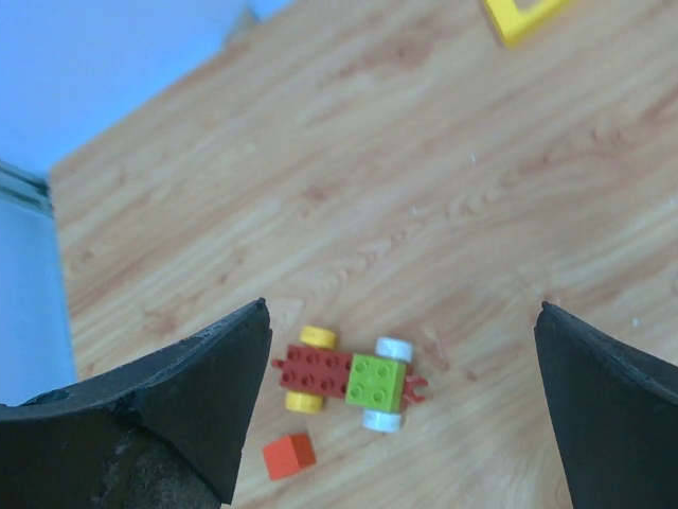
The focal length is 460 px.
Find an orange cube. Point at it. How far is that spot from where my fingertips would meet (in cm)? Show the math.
Where the fingertips would meet: pixel (403, 312), depth ≈ 14.9 cm
Orange cube: pixel (288, 455), depth ≈ 32.5 cm
Ahead = object depth - fingertip depth = 32.5 - 14.9 = 17.6 cm
Right of the fingertips ≈ -8.3 cm
Down from the fingertips ≈ 12.2 cm
Distance = √(ahead² + right² + down²) = √(17.6² + (-8.3)² + 12.2²) = 23.0 cm
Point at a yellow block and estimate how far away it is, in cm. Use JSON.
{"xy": [516, 21], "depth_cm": 38.9}
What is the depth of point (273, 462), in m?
0.33
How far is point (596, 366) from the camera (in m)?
0.10
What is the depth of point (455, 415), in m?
0.32
